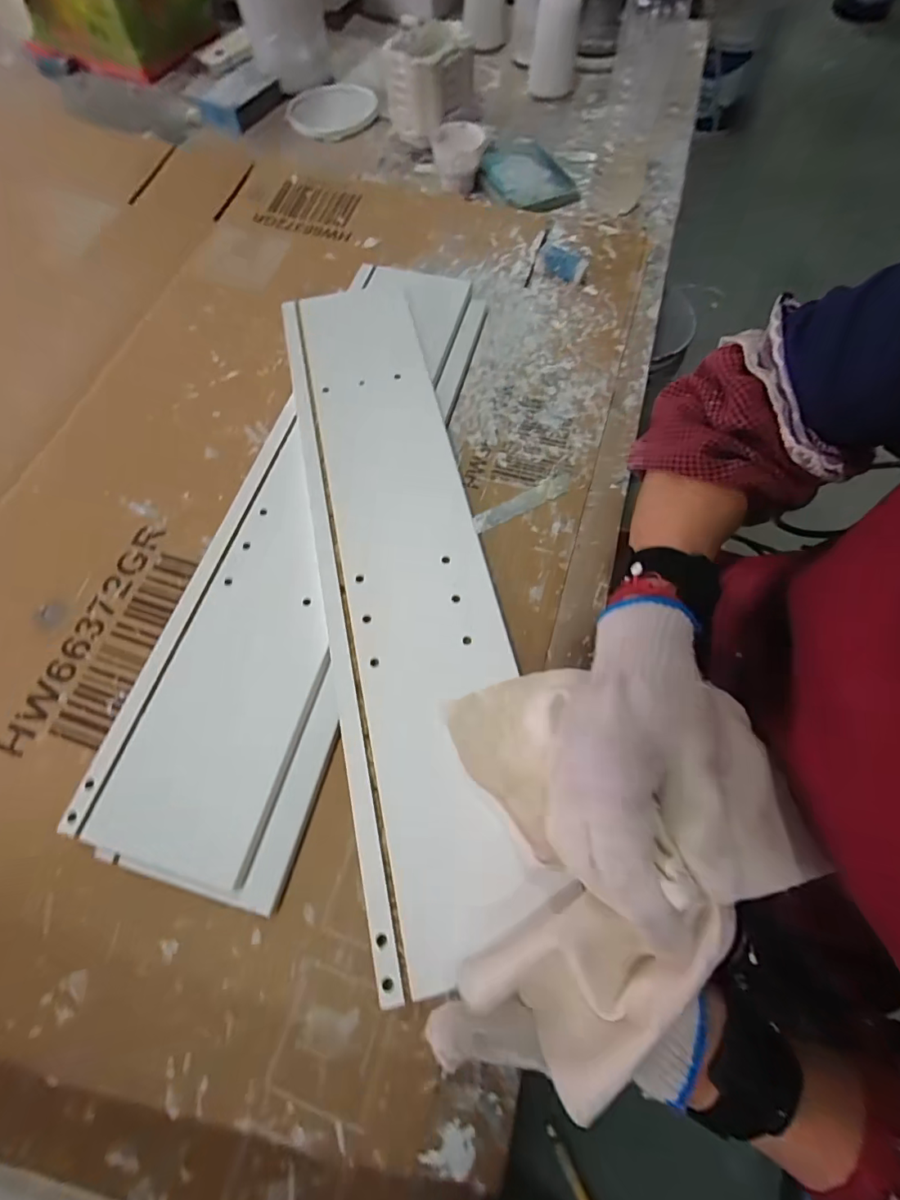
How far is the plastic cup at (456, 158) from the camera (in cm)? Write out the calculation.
Edges: (460, 120), (460, 194)
Real size ≈ 9.1 cm
Size in the image = 194 - 120 = 74 px
Focal length ≈ 480 px
Distance from the camera = focal length * real size / size in the image = 480 * 9.1 / 74 = 59.0 cm
